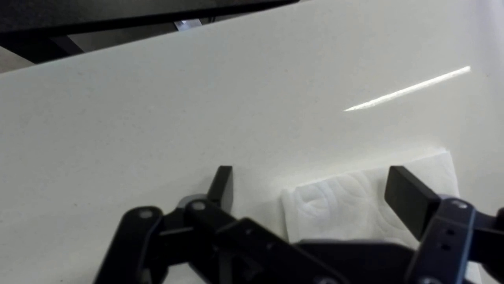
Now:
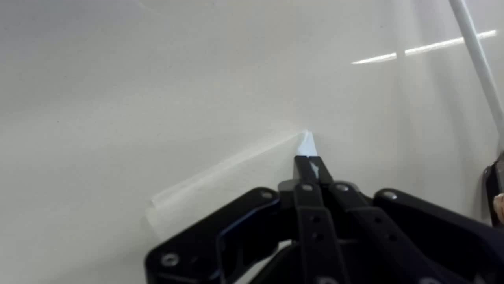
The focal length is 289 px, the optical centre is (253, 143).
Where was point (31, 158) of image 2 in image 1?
out of view
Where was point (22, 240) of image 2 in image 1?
out of view
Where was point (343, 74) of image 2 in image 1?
[454, 143]
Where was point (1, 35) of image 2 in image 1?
out of view
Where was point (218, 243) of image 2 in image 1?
on the gripper
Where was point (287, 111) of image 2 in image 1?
hidden
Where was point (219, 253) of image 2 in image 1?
on the gripper
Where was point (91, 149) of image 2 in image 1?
out of view
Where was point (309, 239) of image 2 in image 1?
on the gripper
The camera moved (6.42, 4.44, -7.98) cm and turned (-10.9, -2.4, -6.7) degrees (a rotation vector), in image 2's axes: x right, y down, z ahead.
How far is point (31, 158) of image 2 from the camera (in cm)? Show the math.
In image 1: out of view, so can't triangulate
Estimated depth: about 23.1 cm
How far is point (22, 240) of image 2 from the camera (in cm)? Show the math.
In image 1: out of view, so can't triangulate
Estimated depth: about 24.5 cm
